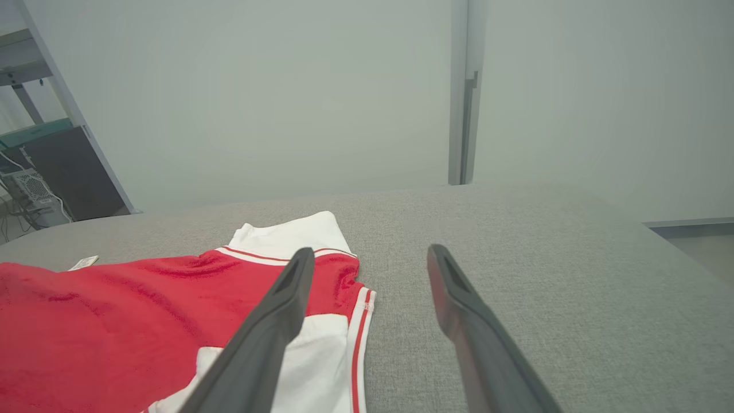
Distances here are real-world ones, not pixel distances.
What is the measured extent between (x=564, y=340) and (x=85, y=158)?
5.295ft

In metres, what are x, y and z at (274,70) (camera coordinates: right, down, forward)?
(-0.213, -0.367, 0.647)

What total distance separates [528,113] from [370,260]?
0.614 meters

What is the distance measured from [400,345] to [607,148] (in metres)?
0.806

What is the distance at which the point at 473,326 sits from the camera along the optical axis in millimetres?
75

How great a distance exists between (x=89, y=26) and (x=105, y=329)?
0.752m

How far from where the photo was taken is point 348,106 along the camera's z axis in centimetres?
68.1

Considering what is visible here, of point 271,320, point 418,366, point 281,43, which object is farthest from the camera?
point 281,43

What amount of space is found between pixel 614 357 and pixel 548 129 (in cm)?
65.1

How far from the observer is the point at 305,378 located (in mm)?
180

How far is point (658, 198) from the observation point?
2.472ft

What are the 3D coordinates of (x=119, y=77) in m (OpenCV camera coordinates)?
(-0.586, -0.362, 0.648)

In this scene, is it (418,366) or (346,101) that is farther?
(346,101)

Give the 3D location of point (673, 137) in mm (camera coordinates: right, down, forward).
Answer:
(763, -229, 666)

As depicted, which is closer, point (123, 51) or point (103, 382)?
point (103, 382)

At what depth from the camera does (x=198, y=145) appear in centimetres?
73.5

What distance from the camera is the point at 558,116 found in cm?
66.4

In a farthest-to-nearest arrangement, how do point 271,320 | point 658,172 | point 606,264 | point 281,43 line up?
point 658,172 → point 281,43 → point 606,264 → point 271,320

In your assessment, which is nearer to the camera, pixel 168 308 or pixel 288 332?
pixel 288 332

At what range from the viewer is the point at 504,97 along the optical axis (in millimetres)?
654

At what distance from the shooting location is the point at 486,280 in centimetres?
25.9

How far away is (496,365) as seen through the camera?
0.214ft

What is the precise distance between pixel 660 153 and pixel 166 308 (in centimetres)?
106.3
